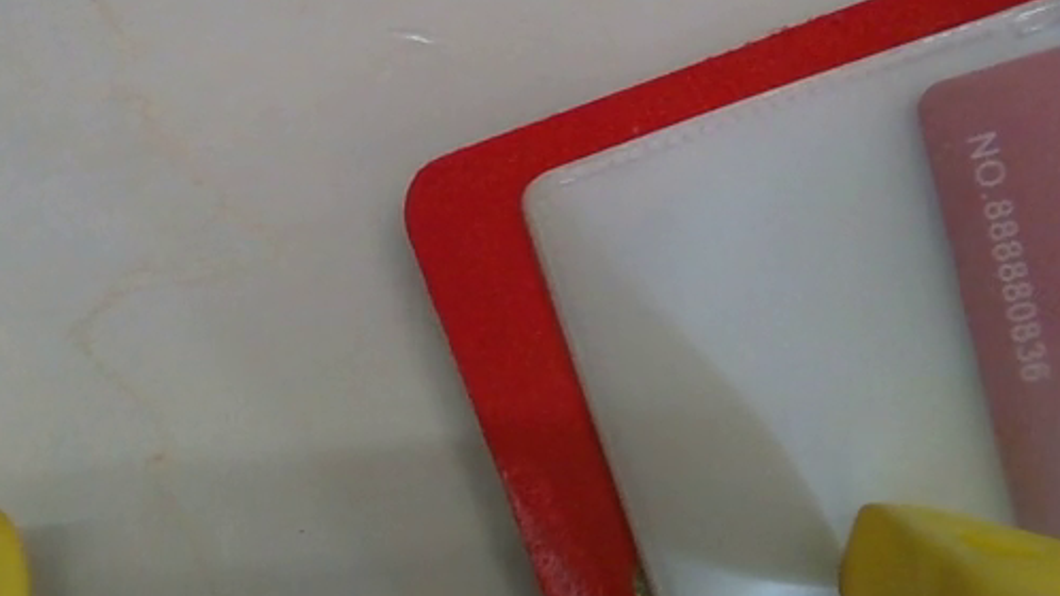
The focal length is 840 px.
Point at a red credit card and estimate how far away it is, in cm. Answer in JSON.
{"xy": [1007, 128], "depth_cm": 9.1}
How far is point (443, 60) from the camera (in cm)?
9.5
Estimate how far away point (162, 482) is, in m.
0.102
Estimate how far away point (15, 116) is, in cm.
9.8
